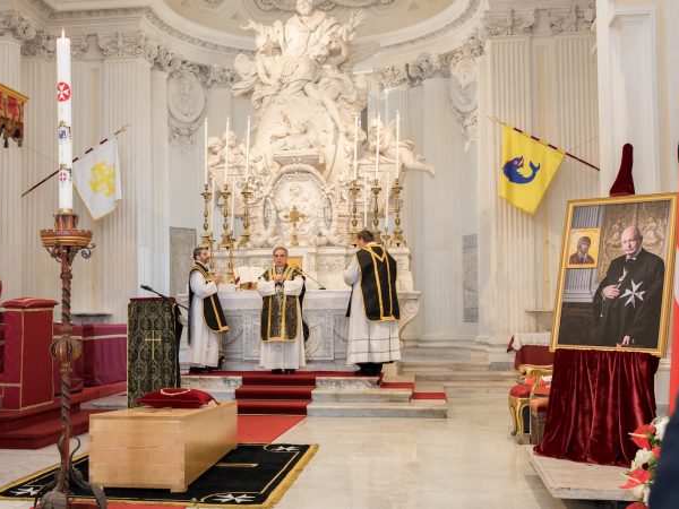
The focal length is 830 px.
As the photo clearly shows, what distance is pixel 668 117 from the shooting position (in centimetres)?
674

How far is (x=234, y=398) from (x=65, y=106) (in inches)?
254

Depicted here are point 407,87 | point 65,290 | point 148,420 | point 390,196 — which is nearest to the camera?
point 65,290

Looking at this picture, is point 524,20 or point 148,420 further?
point 524,20

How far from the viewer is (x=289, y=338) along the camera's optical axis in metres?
10.4

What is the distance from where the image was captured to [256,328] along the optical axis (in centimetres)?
1129

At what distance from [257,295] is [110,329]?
86.4 inches

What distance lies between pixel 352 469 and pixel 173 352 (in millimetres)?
3157

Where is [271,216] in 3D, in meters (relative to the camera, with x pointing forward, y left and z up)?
(13.29, 1.10, 0.61)

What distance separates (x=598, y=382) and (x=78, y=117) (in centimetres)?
1244

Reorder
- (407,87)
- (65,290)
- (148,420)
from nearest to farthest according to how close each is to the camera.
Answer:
(65,290) → (148,420) → (407,87)

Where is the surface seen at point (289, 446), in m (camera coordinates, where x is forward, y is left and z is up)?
(7.30, 0.45, -1.69)

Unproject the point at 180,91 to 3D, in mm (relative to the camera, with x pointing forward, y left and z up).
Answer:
(17265, 3341, 3436)

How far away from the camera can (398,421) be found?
9.06 meters

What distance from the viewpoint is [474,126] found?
624 inches

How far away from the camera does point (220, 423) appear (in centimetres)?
648

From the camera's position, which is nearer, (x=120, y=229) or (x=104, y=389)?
(x=104, y=389)

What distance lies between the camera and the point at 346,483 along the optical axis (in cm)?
586

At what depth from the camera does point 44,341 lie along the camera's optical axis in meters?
7.96

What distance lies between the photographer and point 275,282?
1046cm

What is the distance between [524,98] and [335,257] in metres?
4.51

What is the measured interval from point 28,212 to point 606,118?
1113 cm

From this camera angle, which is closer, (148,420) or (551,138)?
(148,420)
